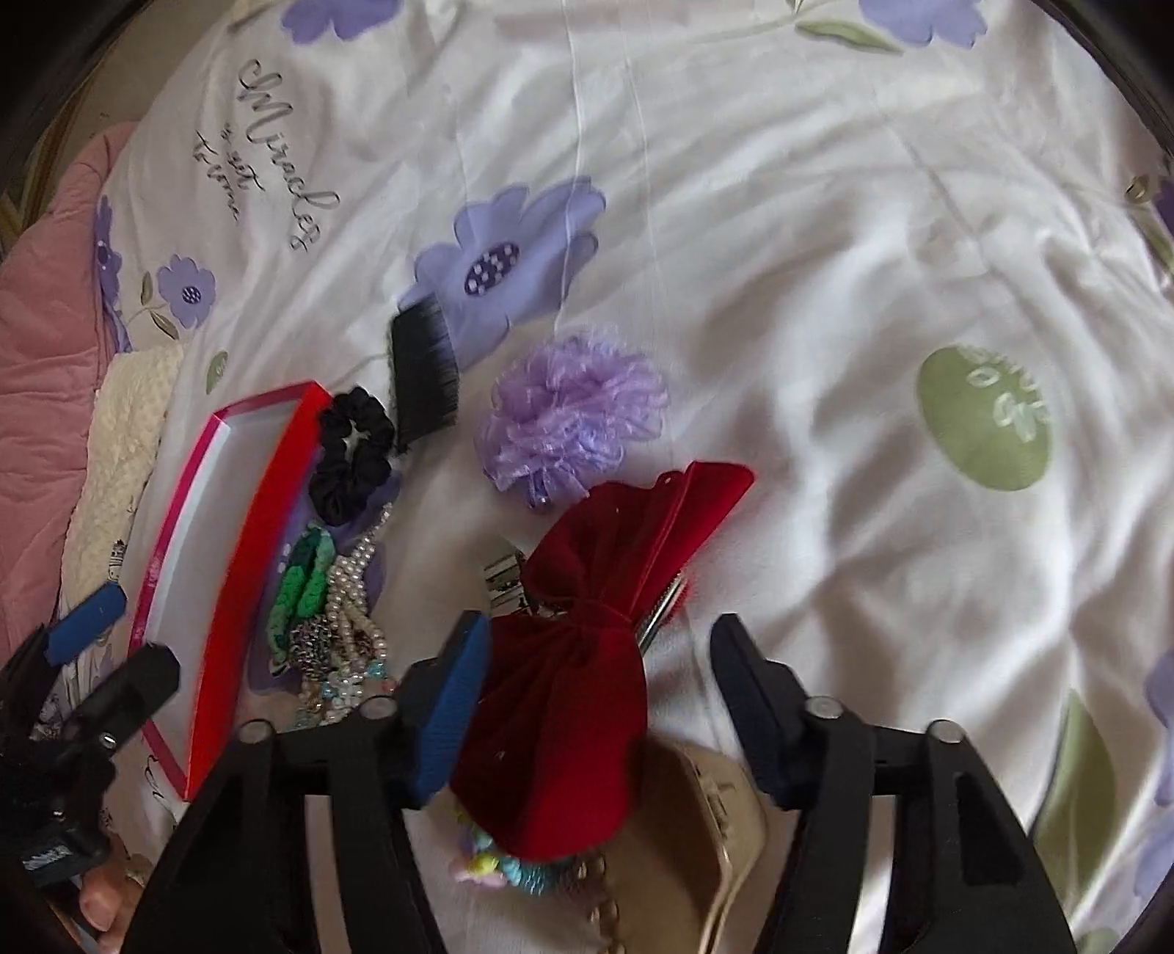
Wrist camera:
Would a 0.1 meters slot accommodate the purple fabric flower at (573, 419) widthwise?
yes
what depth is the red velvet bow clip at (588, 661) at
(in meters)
0.103 meters
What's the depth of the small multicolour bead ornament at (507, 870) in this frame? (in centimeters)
10.2 centimeters
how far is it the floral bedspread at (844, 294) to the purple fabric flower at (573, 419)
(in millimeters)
134 millimeters
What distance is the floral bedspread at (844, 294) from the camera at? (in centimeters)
16.2 centimeters
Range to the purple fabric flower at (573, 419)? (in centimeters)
15.4 centimeters
